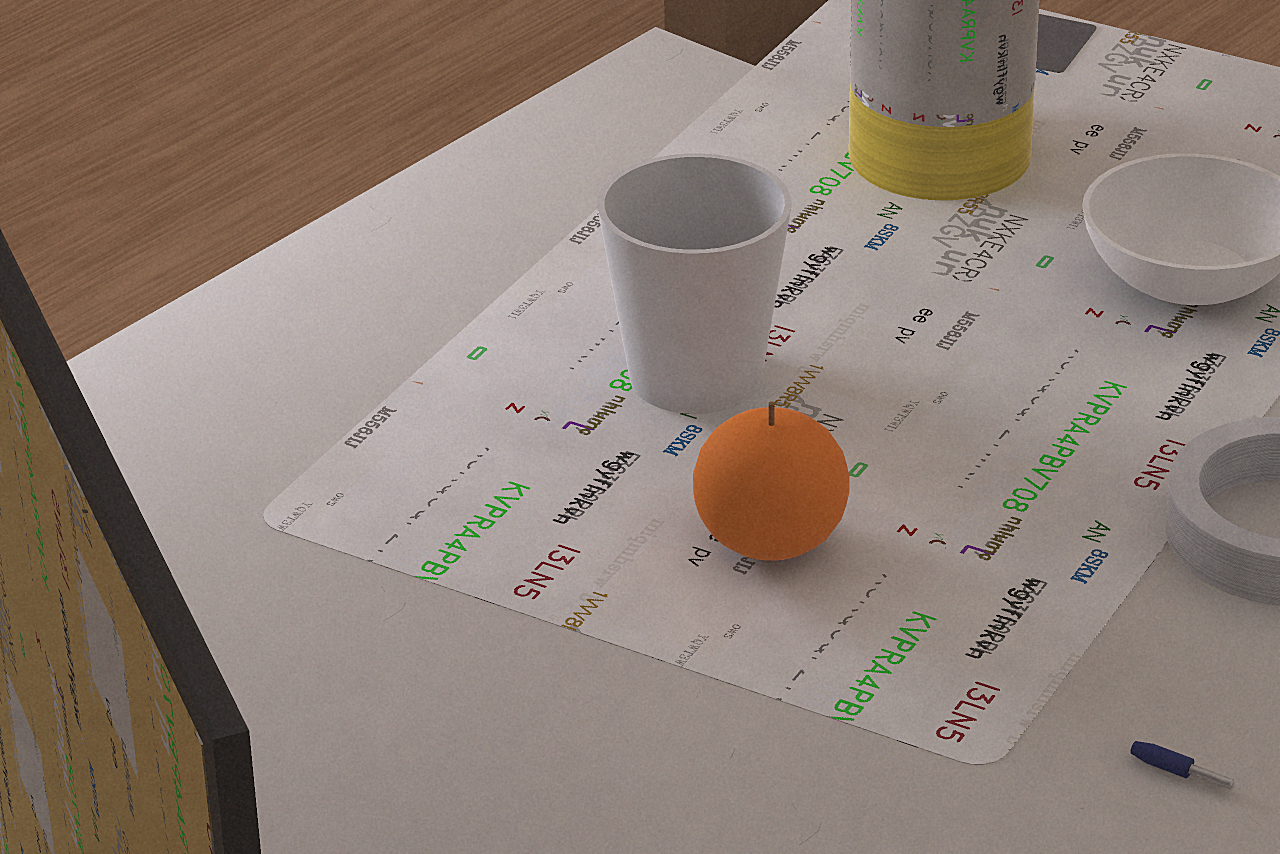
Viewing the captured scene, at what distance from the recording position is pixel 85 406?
0.864 metres

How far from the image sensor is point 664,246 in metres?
1.614

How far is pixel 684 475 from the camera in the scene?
1.555 meters

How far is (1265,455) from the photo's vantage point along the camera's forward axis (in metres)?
1.538

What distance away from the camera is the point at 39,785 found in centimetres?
104.2

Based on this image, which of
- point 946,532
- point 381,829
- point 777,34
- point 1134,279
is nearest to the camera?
point 381,829

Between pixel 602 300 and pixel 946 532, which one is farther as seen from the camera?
pixel 602 300

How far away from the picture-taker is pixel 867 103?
1.732 metres

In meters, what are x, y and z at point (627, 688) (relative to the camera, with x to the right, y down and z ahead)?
(-0.005, 0.102, 1.437)

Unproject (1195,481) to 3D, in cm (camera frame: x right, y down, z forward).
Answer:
(22.8, 2.2, 150.4)

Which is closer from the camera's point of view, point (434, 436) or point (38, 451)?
point (38, 451)

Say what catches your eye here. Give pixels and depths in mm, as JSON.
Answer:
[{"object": "cup", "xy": [695, 296], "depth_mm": 1549}]

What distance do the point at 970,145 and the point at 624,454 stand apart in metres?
0.266

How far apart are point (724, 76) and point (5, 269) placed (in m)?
0.959

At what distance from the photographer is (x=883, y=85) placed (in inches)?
67.61

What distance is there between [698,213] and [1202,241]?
9.84 inches

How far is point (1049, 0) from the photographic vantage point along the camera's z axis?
3184 mm

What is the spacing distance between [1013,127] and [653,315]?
0.258 meters
